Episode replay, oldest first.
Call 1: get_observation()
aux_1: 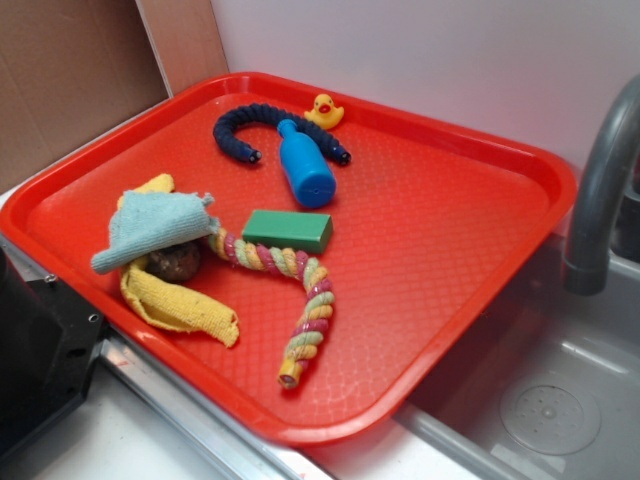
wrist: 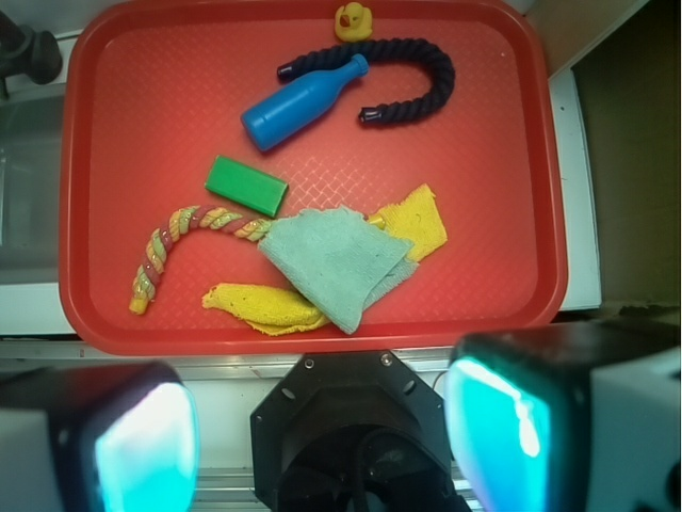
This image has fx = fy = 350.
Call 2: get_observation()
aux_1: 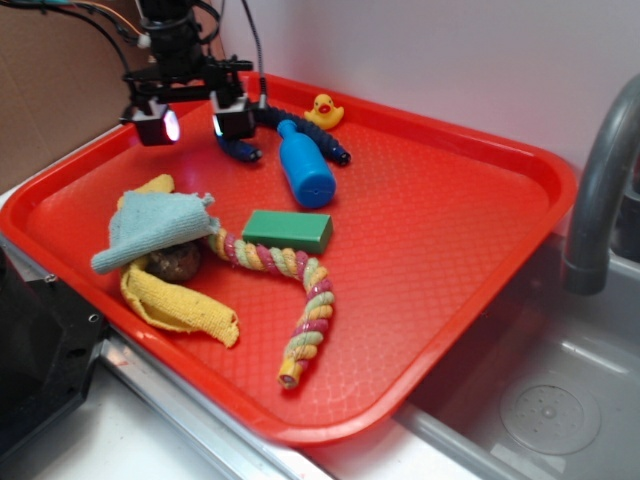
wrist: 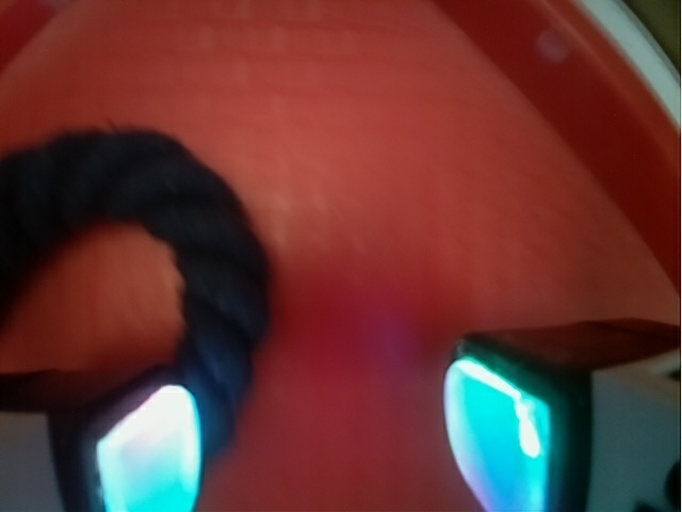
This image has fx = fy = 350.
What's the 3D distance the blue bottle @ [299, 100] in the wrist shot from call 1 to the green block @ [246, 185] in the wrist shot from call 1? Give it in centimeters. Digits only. 7.9
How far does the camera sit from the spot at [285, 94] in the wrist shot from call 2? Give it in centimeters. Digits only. 9.1
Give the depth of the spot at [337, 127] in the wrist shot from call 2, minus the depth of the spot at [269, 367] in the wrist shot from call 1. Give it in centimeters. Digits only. -19.5
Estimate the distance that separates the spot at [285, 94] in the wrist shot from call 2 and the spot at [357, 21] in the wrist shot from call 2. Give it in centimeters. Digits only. 2.9
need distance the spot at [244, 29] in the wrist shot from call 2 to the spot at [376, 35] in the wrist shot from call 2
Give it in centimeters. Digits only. 3.6
